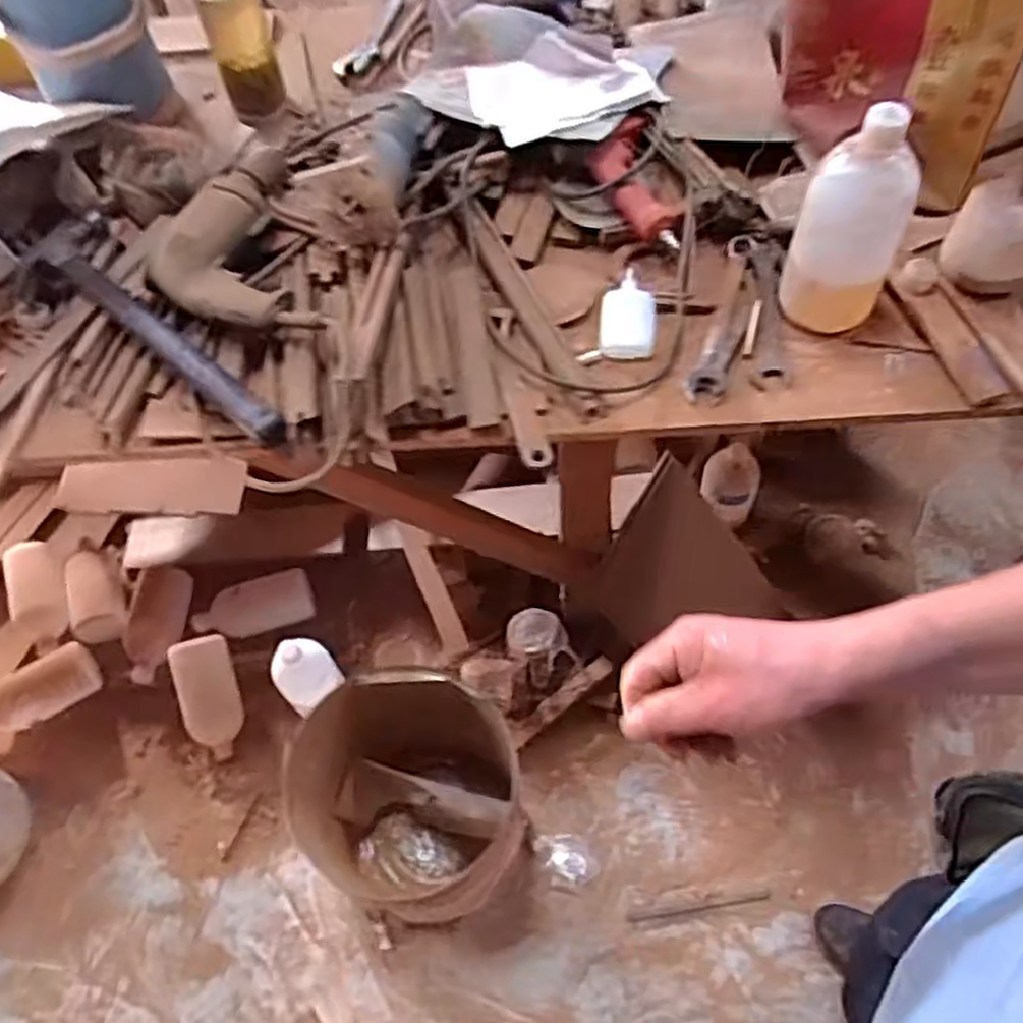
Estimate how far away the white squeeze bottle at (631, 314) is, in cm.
85.8
